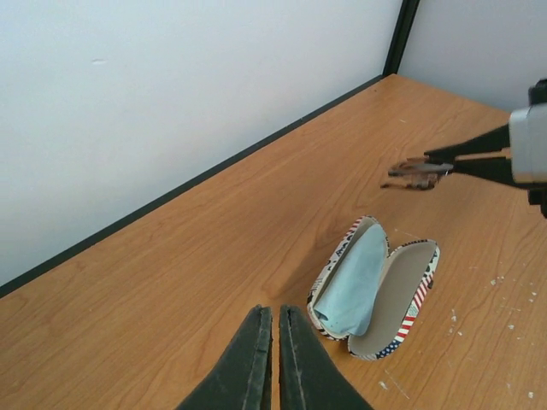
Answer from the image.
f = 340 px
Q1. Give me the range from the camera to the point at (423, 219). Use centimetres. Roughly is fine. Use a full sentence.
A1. From the viewpoint of this photo, the point at (423, 219) is 46cm away.

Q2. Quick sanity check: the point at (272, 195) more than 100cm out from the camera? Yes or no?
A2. No.

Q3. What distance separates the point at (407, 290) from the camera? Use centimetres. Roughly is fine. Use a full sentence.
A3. The point at (407, 290) sits 33cm from the camera.

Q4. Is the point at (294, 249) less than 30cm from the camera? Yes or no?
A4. No.

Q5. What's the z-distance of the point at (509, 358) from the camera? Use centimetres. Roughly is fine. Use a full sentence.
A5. In this image, the depth of the point at (509, 358) is roughly 33cm.

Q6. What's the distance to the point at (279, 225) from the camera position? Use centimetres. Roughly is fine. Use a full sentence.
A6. Judging by eye, the point at (279, 225) is 44cm from the camera.

